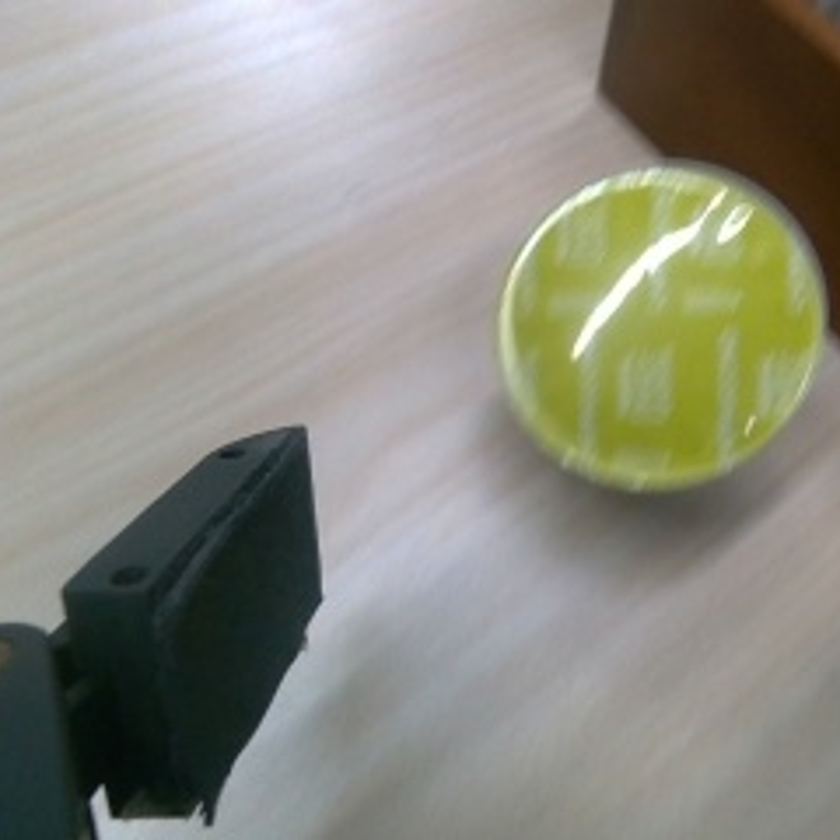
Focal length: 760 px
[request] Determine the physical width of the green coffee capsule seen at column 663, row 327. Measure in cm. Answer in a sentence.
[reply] The breadth of the green coffee capsule seen at column 663, row 327 is about 5.6 cm.
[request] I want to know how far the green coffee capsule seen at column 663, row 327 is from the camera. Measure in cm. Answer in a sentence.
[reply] In camera coordinates, the green coffee capsule seen at column 663, row 327 has a depth of 12.7 cm.
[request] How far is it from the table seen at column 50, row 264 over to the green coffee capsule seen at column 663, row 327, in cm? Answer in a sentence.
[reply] The vector from the table seen at column 50, row 264 to the green coffee capsule seen at column 663, row 327 has a length of 13.1 cm.
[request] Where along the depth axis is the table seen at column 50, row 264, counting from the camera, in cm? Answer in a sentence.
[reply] The z-distance from the camera to the table seen at column 50, row 264 is 16.1 cm.
